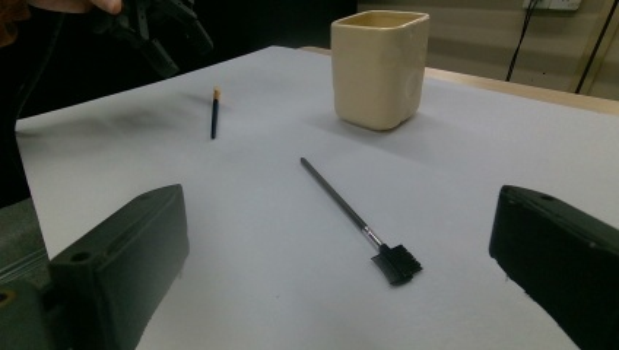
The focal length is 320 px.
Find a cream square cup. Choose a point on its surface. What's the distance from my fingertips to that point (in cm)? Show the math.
Where the fingertips would meet: pixel (334, 192), depth ≈ 11.2 cm
Cream square cup: pixel (378, 38), depth ≈ 29.2 cm
Ahead = object depth - fingertip depth = 29.2 - 11.2 = 18.0 cm
Right of the fingertips ≈ 5.6 cm
Down from the fingertips ≈ -13.2 cm
Straight-line distance = sqrt(ahead^2 + right^2 + down^2) = sqrt(18.0^2 + 5.6^2 + (-13.2)^2) = 23.0 cm
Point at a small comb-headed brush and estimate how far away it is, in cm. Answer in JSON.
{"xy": [396, 261], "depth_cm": 20.6}
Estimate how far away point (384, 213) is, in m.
0.249
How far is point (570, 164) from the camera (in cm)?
27.9
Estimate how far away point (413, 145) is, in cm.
32.7
